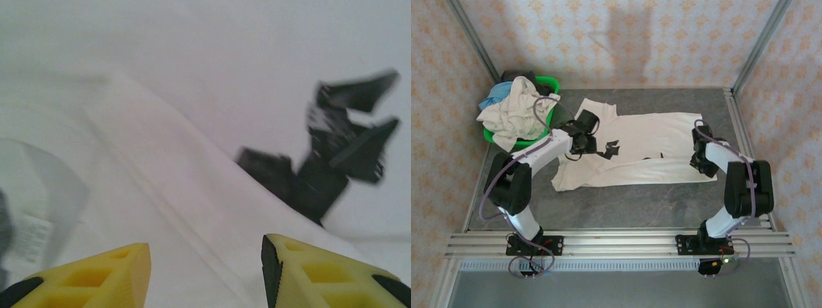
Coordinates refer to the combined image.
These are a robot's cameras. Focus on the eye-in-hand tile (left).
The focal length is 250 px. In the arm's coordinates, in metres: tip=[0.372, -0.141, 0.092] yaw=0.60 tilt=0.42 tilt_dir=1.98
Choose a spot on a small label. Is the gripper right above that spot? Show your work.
Small label: at (29, 237)
Going straight down, the gripper lands at: (196, 201)
Gap right in the picture ≈ -0.114 m
Gap up in the picture ≈ -0.024 m
Picture right, in the arm's axes = (cos(yaw), sin(yaw)) = (cos(0.60), sin(0.60)) = (0.825, 0.565)
Picture up, in the arm's axes = (-sin(yaw), cos(yaw)) = (-0.565, 0.825)
Move = gap right · picture right + gap up · picture up = -0.114 · (0.825, 0.565) + (-0.024) · (-0.565, 0.825) = (-0.080, -0.084) m
Target = tip + move = (0.372, -0.141) + (-0.080, -0.084) = (0.292, -0.225) m
Distance to move = √((-0.080)² + (-0.084)²) = 0.116 m
Lined up (within 0.02 m)? 0.116 ≥ 0.02, so no
